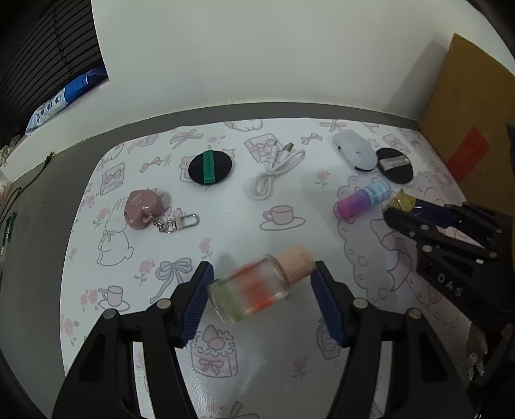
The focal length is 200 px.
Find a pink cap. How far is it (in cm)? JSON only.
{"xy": [297, 264], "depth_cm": 10.3}
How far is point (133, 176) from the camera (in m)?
0.183
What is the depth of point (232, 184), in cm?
17.7
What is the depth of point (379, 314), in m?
0.063
